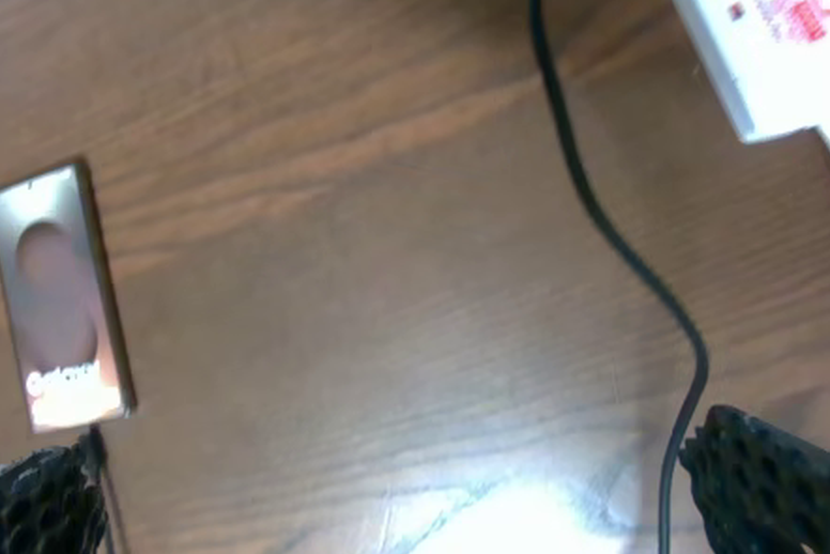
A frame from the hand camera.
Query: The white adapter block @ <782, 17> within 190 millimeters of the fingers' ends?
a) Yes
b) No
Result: b) No
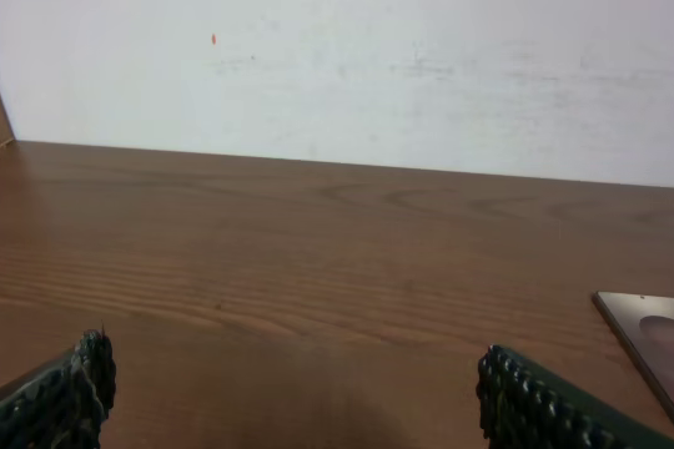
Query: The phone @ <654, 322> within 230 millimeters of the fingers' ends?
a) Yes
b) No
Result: b) No
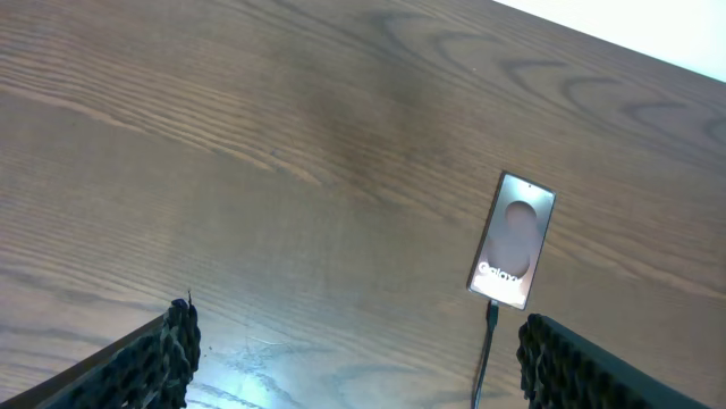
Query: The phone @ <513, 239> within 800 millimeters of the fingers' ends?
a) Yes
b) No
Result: a) Yes
